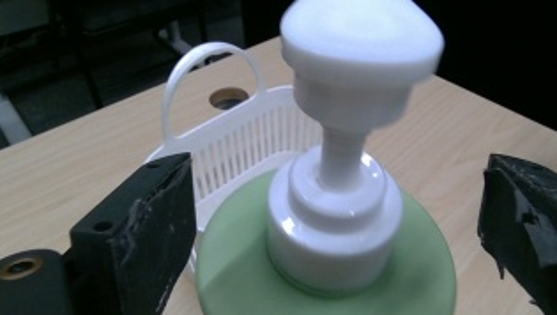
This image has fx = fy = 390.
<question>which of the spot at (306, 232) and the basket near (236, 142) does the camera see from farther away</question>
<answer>The basket near (236, 142).</answer>
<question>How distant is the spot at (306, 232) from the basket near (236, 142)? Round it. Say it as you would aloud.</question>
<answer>Twenty-six centimetres.</answer>
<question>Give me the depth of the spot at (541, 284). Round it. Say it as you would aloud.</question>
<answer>Seven centimetres.</answer>
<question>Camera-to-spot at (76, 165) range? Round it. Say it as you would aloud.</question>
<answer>Forty-one centimetres.</answer>
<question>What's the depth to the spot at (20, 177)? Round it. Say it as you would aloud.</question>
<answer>Forty centimetres.</answer>
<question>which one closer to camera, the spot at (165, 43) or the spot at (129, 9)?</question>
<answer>The spot at (129, 9).</answer>
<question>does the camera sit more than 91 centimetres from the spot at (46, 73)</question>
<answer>Yes.</answer>
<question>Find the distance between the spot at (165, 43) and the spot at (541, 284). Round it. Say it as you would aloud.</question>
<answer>One hundred ninety-three centimetres.</answer>
